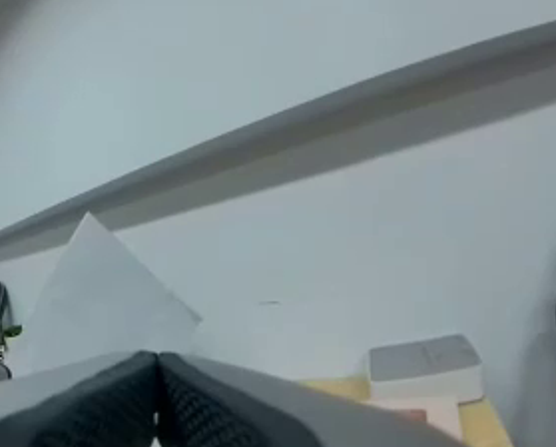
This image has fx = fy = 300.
* **lens-to-point (152, 54) distance (centimeters):** 89
* **distance between point (56, 164) and the paper at (94, 286) (centimeters):** 113
* **the paper at (94, 286) depth (centimeters):** 23
* **point (56, 164) distance from viewpoint (centimeters):** 101
* **point (202, 92) depth estimate (centimeters):** 84
